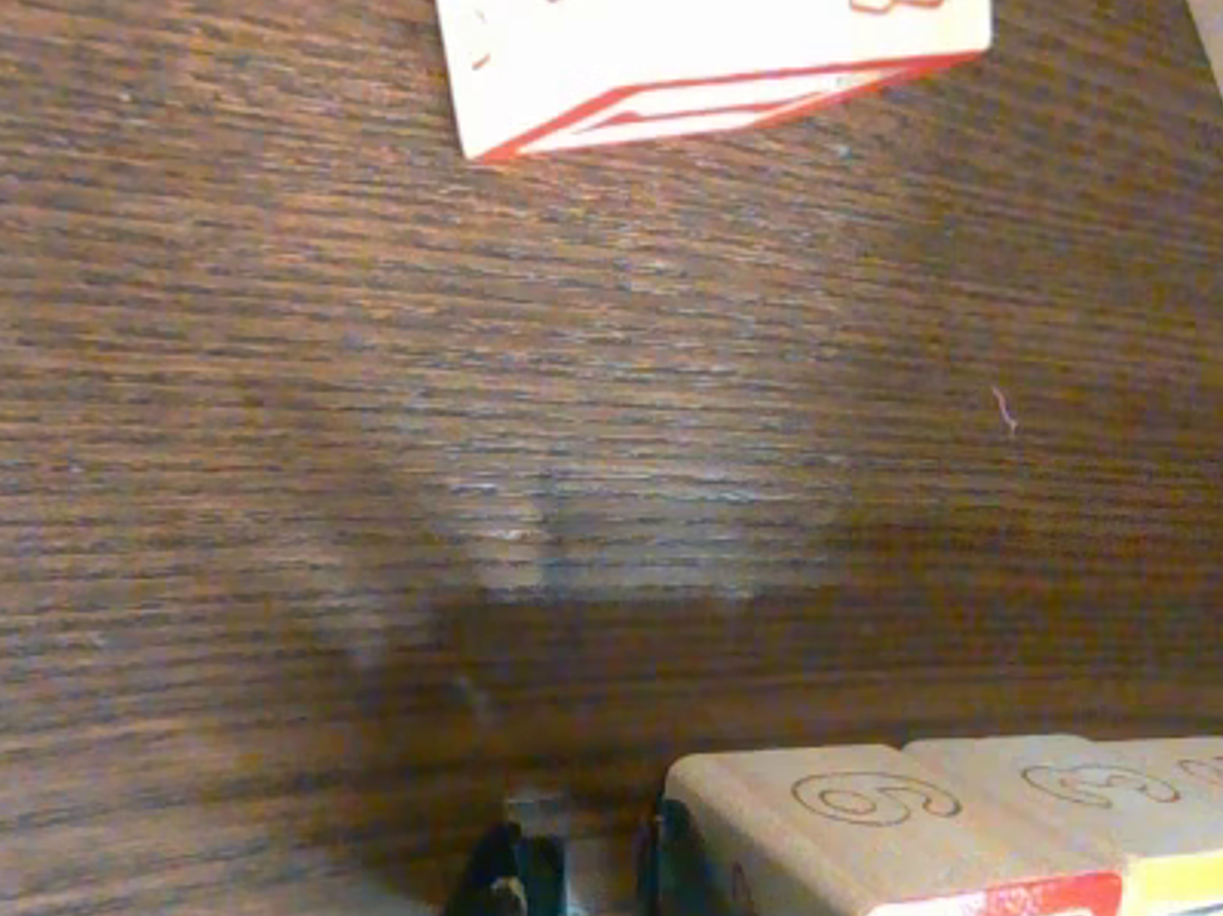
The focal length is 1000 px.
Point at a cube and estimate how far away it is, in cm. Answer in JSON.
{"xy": [602, 56], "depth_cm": 5.7}
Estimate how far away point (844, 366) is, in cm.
10.3
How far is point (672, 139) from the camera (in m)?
0.09
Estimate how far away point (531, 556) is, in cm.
9.3
